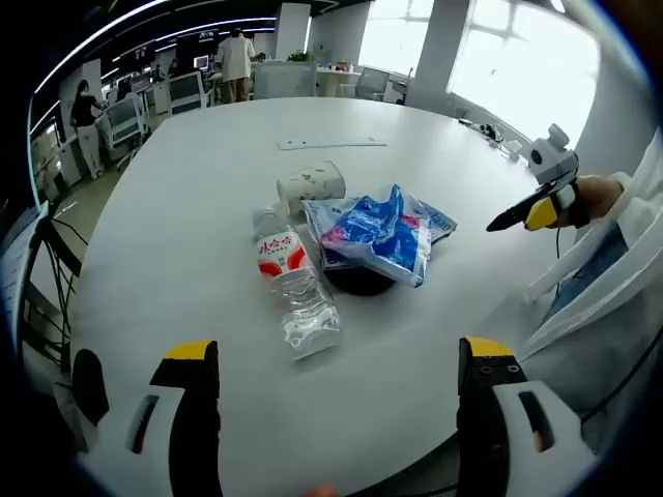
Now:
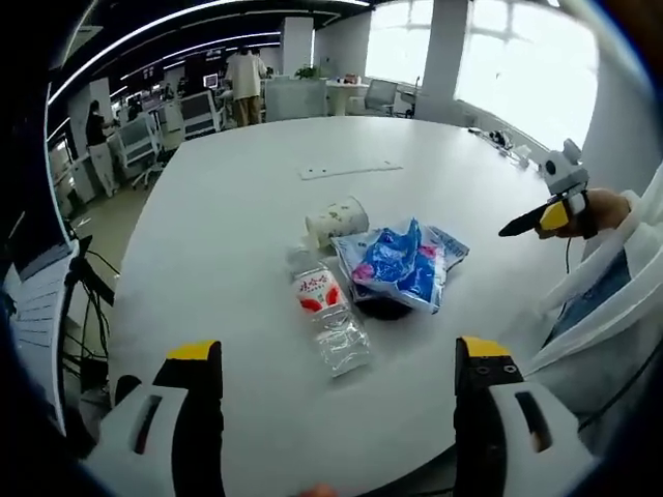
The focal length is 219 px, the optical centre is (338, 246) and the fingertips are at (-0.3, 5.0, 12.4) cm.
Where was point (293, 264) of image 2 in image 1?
[258, 226]
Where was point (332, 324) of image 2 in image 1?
[292, 292]
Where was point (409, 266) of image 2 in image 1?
[388, 230]
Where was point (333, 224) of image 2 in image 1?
[305, 187]
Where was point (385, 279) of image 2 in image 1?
[360, 242]
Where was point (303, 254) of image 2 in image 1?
[269, 216]
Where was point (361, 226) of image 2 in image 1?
[336, 192]
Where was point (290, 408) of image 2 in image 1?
[248, 392]
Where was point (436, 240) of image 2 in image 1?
[420, 211]
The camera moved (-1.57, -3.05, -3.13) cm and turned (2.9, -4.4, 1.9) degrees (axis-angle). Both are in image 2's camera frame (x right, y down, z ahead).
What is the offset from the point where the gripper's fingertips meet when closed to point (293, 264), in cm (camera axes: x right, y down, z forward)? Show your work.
Same point in image 1: (258, 226)
Lens distortion: small
Corrected for the turn = (258, 226) rotated by (-2.9, 4.4, -1.9) degrees = (276, 240)
Disparity in y = 240 - 264 = -24 px
Pixels from centre = 240 - 246 = -6 px
Depth = (focal length * move down - pixels from centre * move ahead) / disparity = (219 * (-3.05) - (-6) * (-3.13)) / (-24) = (-667.95 - 18.78) / (-24) = -686.73 / (-24) = 28.6 cm
Right of the camera = (x - centre x) * depth / focal length = (293 - 338) * 28.6 / 219 = -5.9 cm
Down from the camera = (y - centre y) * depth / focal length = (264 - 246) * 28.6 / 219 = 2.4 cm
From the fingertips = (right, down, depth) - fingertips = (-5.9, 2.4, 28.6) - (-0.3, 5.0, 12.4) = (-5.6, -2.6, 16.2) cm
Is that point where the fingertips would close? no
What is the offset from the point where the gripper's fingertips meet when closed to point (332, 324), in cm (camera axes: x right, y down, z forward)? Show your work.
Same point in image 1: (292, 292)
Lens distortion: too large to triangulate
Depth ~ 21.3 cm
Right of the camera ~ -0.7 cm
Down from the camera ~ 8.0 cm
From the fingertips = (right, down, depth) - fingertips = (-0.7, 8.0, 21.3) - (-0.3, 5.0, 12.4) = (-0.4, 3.0, 8.9) cm
Is that point where the fingertips would close? no
